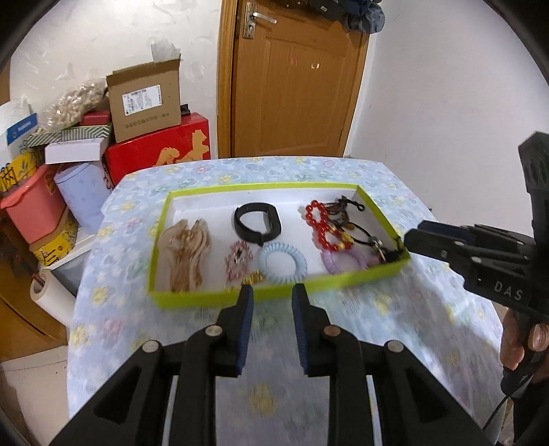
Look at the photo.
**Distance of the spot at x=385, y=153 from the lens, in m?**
The camera is 1.171 metres from the spot at x=385, y=153.

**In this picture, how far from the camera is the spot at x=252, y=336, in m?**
0.171 metres, roughly.

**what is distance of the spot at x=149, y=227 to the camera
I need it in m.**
Roughly 0.249 metres.

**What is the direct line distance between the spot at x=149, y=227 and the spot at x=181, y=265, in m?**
My estimate is 0.119 metres.

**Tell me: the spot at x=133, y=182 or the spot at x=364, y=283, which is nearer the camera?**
It's the spot at x=364, y=283.

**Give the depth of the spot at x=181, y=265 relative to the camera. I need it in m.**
The camera is 0.173 metres from the spot at x=181, y=265.

